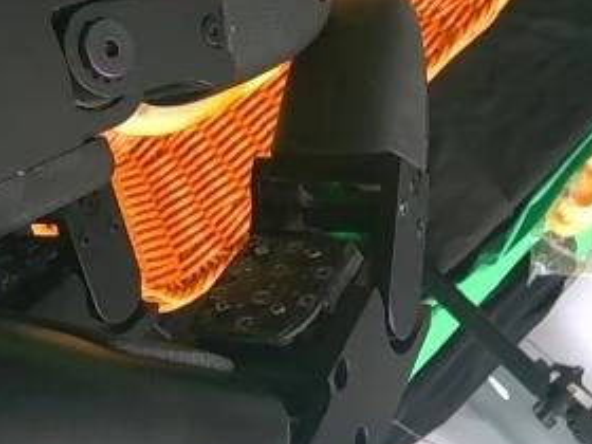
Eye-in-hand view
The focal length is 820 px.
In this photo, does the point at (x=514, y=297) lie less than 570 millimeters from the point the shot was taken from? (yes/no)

no

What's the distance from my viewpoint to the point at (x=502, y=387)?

I'd estimate 1617 millimeters.

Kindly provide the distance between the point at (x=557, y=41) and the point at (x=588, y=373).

Around 1137 millimeters, point to point.

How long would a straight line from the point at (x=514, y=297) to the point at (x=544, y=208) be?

Just about 223 millimeters.

